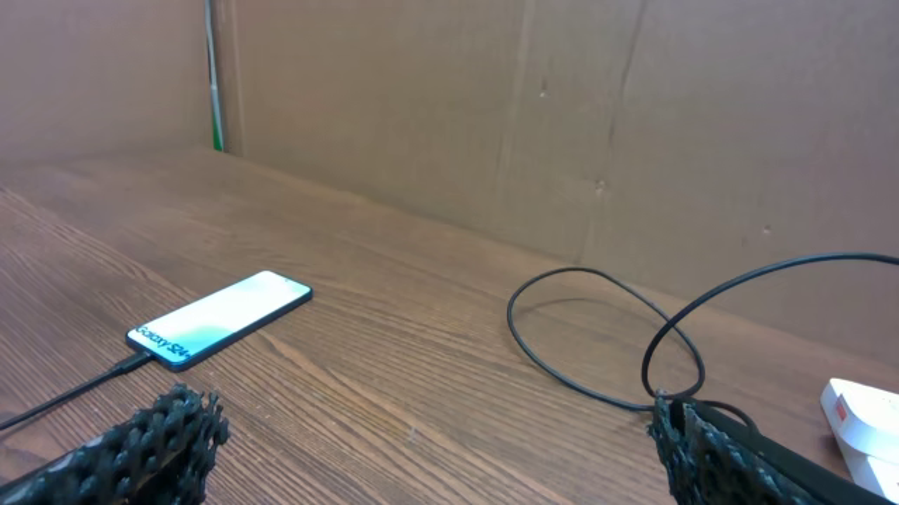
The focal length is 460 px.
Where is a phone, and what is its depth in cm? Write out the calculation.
Pixel: (191, 331)
Edge pixels: (150, 352), (303, 284)
Size in pixels = √((303 − 150)² + (352 − 284)²) = 167 px
True size ≈ 15.4 cm
Distance = focal length × true size / size in pixels = 460 × 15.4 / 167 = 42.4 cm
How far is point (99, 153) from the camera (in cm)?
88.5
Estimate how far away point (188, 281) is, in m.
0.492
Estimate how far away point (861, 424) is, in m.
0.330
